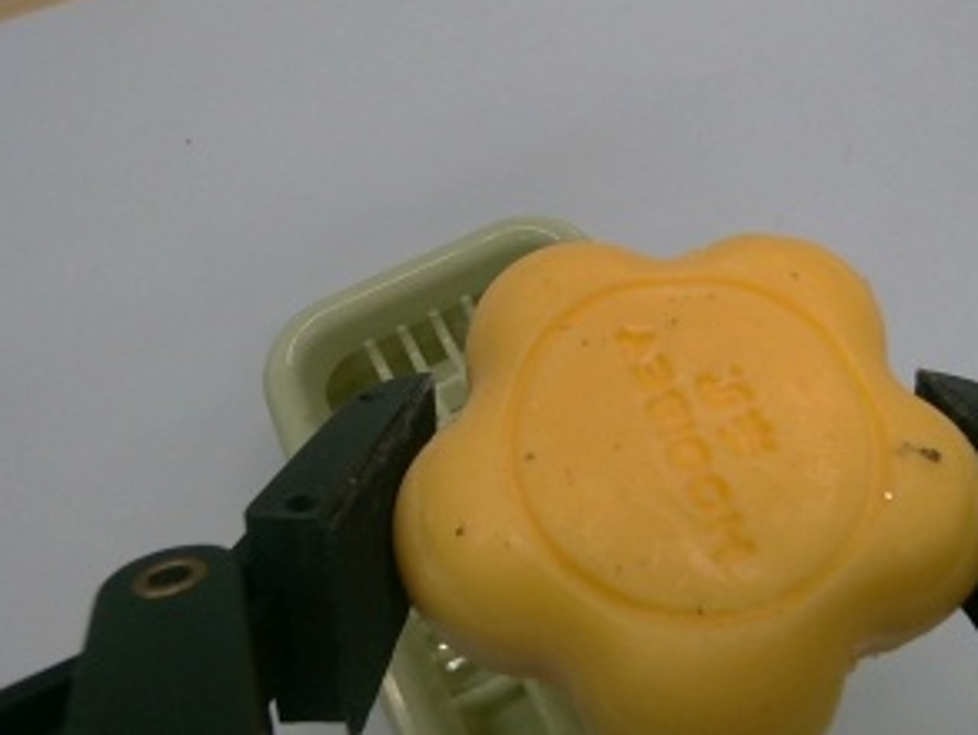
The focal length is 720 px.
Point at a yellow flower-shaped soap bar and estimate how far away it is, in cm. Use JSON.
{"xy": [696, 513], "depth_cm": 6.5}
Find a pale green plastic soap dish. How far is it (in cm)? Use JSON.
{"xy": [484, 723], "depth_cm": 14.3}
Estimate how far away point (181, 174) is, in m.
0.23
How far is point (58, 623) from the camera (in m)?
0.17
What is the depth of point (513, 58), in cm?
24.8
